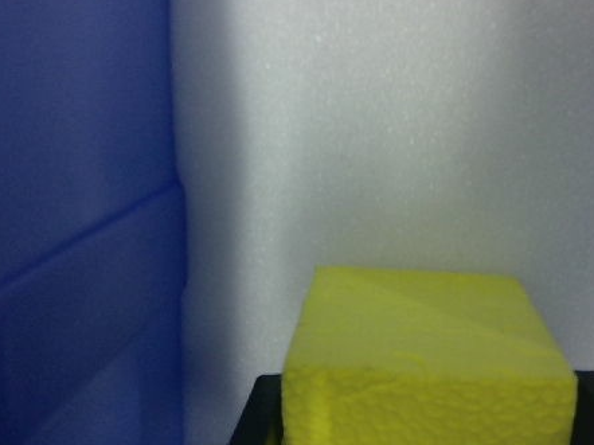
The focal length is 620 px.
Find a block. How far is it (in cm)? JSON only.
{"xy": [428, 390], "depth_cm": 12.8}
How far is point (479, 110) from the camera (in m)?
0.177
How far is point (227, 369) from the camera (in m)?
0.195
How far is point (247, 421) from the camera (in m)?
0.124
